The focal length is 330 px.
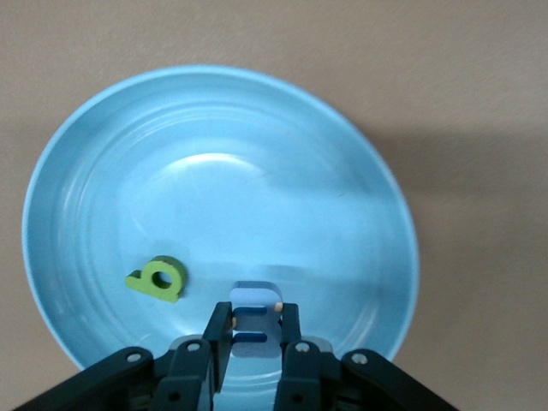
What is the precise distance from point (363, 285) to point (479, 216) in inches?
2.72

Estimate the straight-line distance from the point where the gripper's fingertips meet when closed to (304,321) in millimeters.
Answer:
37

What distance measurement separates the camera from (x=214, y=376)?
12.5 cm

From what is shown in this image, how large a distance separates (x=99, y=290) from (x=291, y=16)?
0.596 ft

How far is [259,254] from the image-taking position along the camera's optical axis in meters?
0.18

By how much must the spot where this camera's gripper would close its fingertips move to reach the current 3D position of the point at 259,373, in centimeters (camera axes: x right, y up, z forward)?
(0.0, -3.7, 3.4)

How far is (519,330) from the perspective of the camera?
183mm

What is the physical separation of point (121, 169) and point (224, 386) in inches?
5.52

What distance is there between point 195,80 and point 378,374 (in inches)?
5.23

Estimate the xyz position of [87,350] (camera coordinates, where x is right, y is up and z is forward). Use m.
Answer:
(-0.110, -0.082, 0.191)

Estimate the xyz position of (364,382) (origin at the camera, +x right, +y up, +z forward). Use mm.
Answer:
(27, -53, 100)

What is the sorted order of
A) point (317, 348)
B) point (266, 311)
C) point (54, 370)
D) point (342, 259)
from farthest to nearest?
point (54, 370) → point (342, 259) → point (266, 311) → point (317, 348)

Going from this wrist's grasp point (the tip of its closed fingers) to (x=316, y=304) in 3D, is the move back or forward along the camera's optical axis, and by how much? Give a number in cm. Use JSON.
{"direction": "forward", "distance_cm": 2.2}

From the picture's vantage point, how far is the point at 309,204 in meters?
0.17

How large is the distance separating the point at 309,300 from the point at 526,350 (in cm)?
12.6

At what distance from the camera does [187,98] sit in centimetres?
15.4

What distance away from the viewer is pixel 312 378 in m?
0.10

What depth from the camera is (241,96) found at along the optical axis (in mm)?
150

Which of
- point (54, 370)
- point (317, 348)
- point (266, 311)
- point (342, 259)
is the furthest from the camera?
point (54, 370)

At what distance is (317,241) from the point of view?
177 millimetres

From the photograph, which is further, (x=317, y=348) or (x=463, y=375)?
(x=463, y=375)

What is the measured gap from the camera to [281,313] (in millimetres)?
149

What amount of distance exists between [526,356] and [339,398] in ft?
0.48

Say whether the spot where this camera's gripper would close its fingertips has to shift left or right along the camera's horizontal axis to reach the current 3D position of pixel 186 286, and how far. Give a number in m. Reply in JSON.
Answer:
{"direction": "left", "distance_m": 0.042}

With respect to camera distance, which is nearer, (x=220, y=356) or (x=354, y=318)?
(x=220, y=356)

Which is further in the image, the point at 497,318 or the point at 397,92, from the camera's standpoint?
the point at 497,318

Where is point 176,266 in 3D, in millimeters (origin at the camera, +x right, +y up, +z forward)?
(-55, -32, 183)
